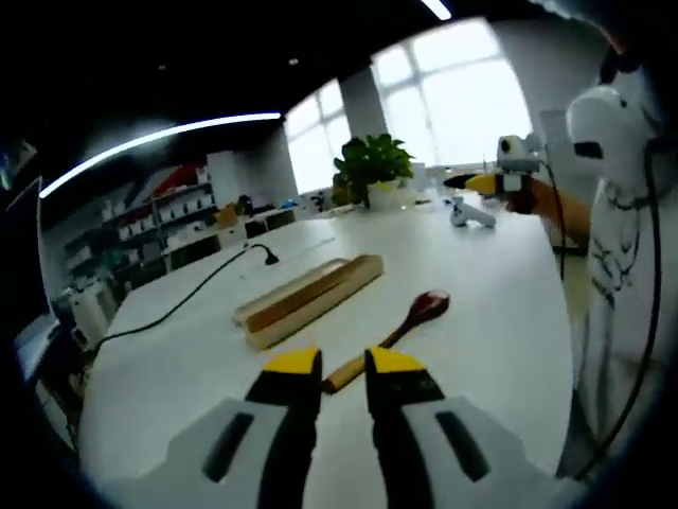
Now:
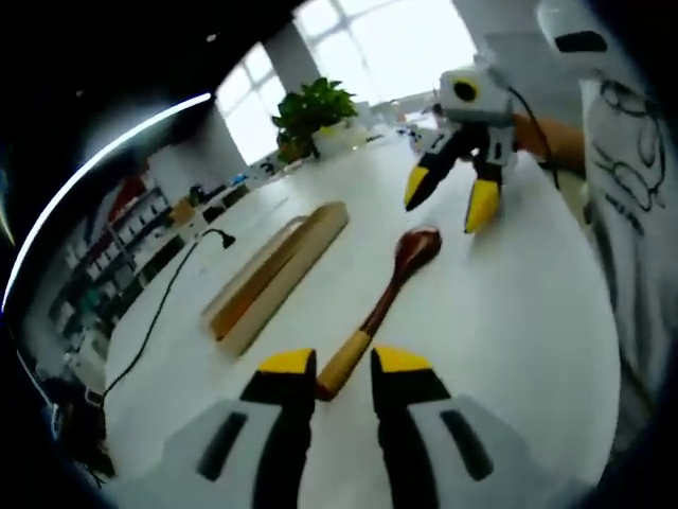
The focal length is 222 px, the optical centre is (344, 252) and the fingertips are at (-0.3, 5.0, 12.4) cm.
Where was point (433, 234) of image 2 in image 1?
[444, 299]
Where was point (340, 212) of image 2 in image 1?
[377, 264]
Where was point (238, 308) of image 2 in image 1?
[275, 316]
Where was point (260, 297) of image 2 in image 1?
[293, 313]
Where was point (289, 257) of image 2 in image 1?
[326, 289]
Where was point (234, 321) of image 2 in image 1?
[267, 325]
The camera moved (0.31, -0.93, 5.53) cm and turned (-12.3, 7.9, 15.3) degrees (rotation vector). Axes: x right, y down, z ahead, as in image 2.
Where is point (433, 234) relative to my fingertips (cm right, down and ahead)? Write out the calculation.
Match in image 1: (444, 299)
Lens distortion: too large to triangulate
Depth by eye ≈ 18.6 cm
Right of the camera ≈ 8.0 cm
Down from the camera ≈ -1.6 cm
Offset = (right, down, depth) - fingertips = (8.0, -1.6, 18.6) - (-0.3, 5.0, 12.4) = (8.3, -6.6, 6.2) cm
Between the fingers? no
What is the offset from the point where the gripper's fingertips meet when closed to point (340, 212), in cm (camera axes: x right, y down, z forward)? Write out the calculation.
Match in image 1: (377, 264)
Lens distortion: small
With the camera's turn undone = (377, 264) rotated by (12.3, -7.9, -15.3) degrees = (342, 212)
Parallax in x = 342 - 340 = 2 px, too small to triangulate
Depth by eye ≈ 29.1 cm
Right of the camera = (x - centre x) * depth / focal length = (340 - 344) * 29.1 / 222 = -0.5 cm
Down from the camera = (y - centre y) * depth / focal length = (212 - 252) * 29.1 / 222 = -5.2 cm
Offset = (right, down, depth) - fingertips = (-0.5, -5.2, 29.1) - (-0.3, 5.0, 12.4) = (-0.2, -10.2, 16.7) cm
Between the fingers? no
